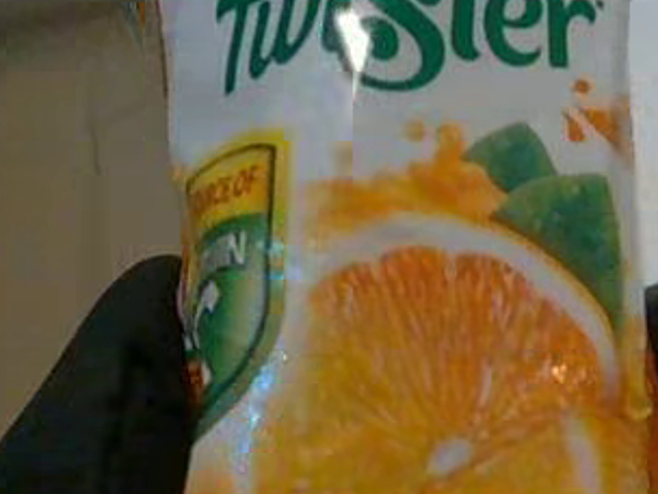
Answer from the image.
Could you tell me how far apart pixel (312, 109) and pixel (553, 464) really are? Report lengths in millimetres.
I get 33 mm.
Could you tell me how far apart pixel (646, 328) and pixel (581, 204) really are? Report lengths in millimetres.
I get 13 mm.
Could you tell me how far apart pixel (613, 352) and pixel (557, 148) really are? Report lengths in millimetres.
I get 17 mm.
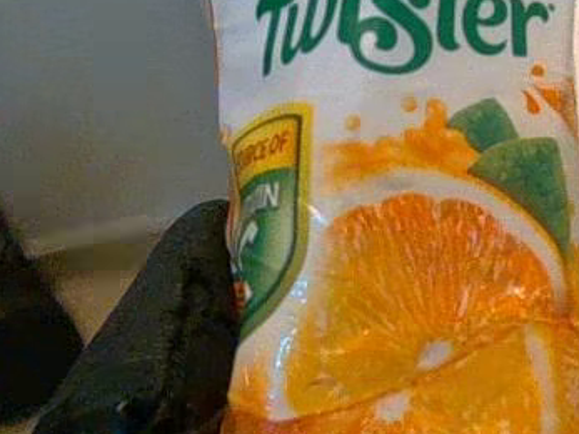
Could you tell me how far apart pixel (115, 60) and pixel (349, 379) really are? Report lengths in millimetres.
I get 849 mm.
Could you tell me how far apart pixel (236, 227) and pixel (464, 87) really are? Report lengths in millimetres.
I get 29 mm.
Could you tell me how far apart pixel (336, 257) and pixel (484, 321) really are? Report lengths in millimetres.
I get 15 mm.
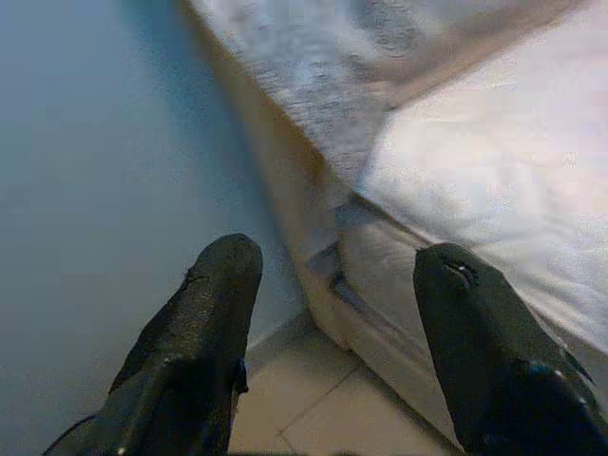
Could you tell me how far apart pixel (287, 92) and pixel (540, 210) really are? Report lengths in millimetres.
I get 315 mm.
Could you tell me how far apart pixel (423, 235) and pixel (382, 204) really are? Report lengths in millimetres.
I get 73 mm.
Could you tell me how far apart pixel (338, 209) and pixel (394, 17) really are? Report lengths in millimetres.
I get 320 mm.
